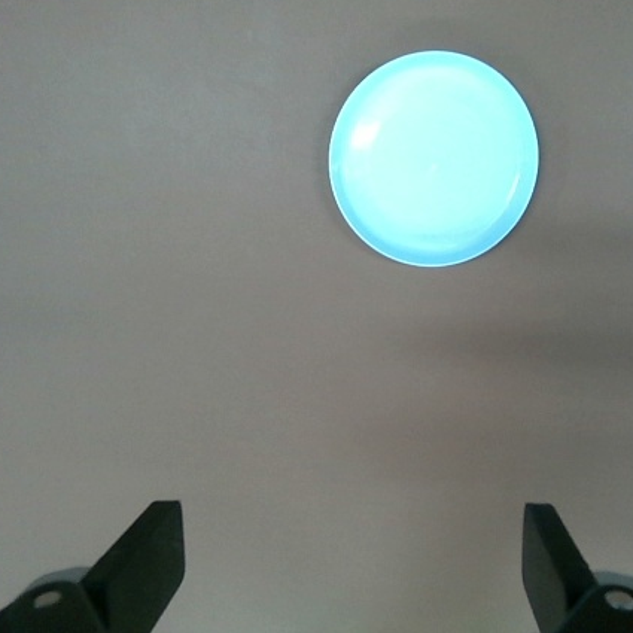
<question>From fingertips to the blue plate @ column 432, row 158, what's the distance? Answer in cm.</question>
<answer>It's 41.8 centimeters.</answer>
